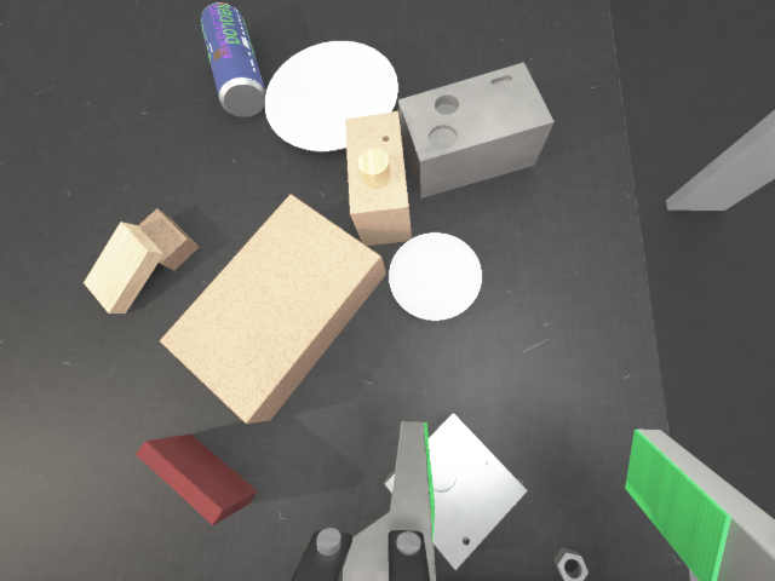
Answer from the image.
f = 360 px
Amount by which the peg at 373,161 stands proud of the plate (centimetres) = 2
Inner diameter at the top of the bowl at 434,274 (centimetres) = 8
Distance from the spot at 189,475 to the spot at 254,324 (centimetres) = 13
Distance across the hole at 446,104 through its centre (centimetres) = 2
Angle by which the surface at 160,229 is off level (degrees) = 0
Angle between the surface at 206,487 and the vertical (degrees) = 1
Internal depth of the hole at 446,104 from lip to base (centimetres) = 1
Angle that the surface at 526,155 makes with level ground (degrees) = 90
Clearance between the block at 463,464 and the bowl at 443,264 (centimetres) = 8
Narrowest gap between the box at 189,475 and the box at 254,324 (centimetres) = 5
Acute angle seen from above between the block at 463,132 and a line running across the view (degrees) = 15
